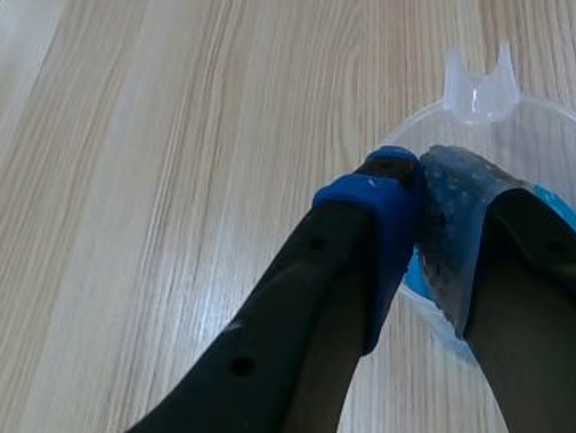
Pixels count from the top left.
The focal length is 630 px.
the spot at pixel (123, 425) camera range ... 32.0 cm
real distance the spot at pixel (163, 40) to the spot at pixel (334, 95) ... 15.4 cm
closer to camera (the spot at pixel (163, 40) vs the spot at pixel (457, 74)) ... the spot at pixel (457, 74)
